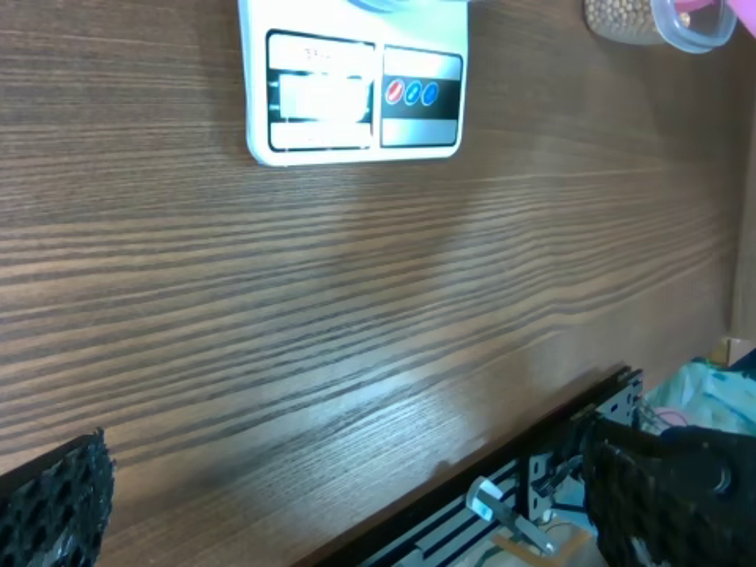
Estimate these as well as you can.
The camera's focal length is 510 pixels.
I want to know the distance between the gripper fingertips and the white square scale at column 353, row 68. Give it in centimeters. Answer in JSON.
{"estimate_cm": 22.6}
